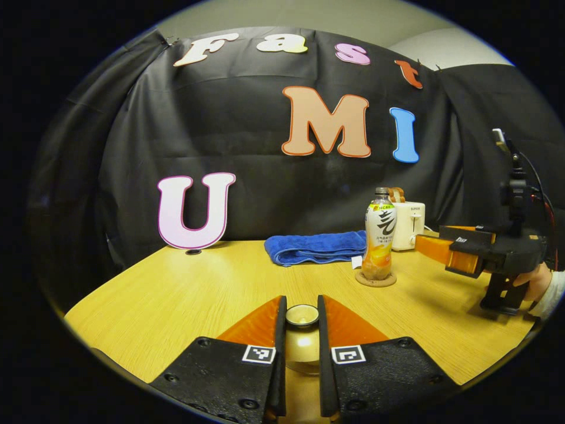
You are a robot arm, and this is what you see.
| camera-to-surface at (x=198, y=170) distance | 60.0 centimetres. |
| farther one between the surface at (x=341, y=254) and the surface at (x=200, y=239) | The surface at (x=200, y=239). |
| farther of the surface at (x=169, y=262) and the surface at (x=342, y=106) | The surface at (x=342, y=106). |
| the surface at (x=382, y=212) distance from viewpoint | 28.9 centimetres. |
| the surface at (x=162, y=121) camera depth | 54.2 centimetres. |
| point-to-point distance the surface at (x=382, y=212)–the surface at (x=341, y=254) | 20.3 centimetres. |
